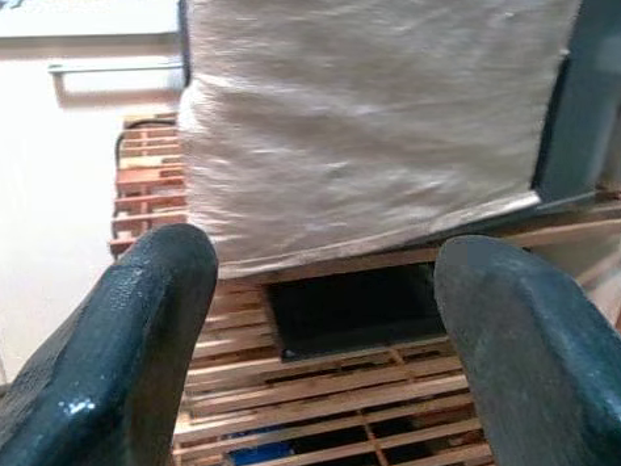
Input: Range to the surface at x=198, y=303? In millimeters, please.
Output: 90mm from the camera.
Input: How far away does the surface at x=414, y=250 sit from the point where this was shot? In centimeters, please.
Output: Its depth is about 48.8cm.
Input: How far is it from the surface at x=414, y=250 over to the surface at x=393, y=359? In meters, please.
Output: Looks like 0.218m.
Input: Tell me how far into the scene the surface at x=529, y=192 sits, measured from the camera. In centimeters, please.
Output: Maybe 51.0cm.
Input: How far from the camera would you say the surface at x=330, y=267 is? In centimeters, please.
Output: I'd say 46.5cm.
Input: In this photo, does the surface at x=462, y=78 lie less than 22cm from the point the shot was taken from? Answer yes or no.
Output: No
